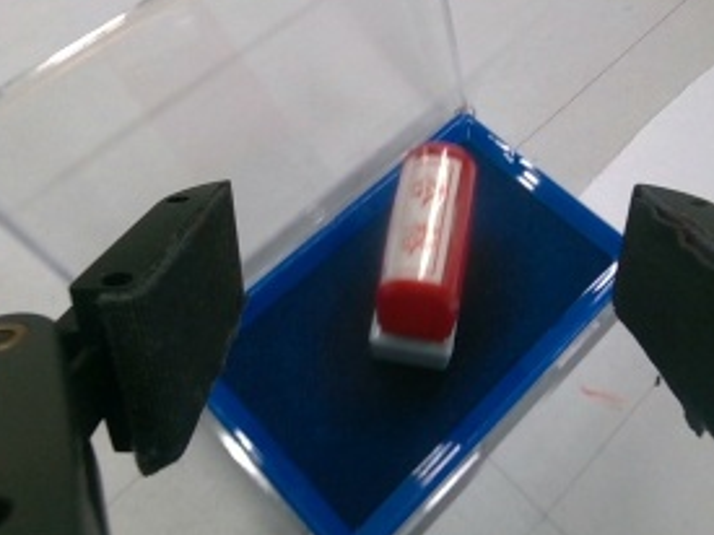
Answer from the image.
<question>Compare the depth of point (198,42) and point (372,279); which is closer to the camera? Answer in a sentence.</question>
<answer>Weighing point (198,42) against point (372,279) for camera distance, the nearer is point (372,279).</answer>
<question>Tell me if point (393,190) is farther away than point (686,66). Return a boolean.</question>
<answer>False</answer>
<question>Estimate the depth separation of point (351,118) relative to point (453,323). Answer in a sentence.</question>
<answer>Taking point (453,323) as the reference, point (351,118) is farther away by 7.9 cm.</answer>
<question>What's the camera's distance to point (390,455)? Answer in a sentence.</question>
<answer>The camera sees point (390,455) at a depth of 15.8 cm.</answer>
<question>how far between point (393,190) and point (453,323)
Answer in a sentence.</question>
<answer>The distance of point (393,190) from point (453,323) is about 6.2 cm.</answer>
